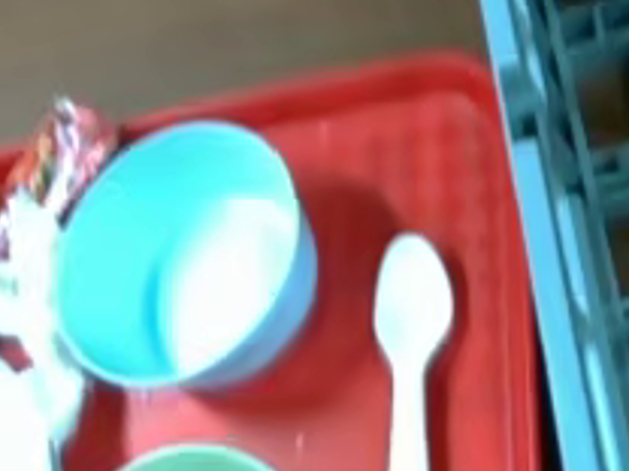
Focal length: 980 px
Q1. Assess if the surface at column 609, row 351 is at a larger distance from the camera than the surface at column 355, row 179. Yes or no?
A1. No.

Q2. Assess if the surface at column 455, row 433 is at a larger distance from the camera than the surface at column 110, row 230. Yes or no?
A2. No.

Q3. Assess if the surface at column 394, row 131 is at a larger distance from the camera than the surface at column 1, row 86. Yes or no?
A3. No.

Q4. Estimate the distance between the camera and the surface at column 312, row 31. [centimeters]
A4. Roughly 49.6 centimeters from the viewpoint.

Q5. What's the distance between the surface at column 609, row 351 and the surface at column 355, row 179 in centimeters?
A5. Approximately 17.1 centimeters.

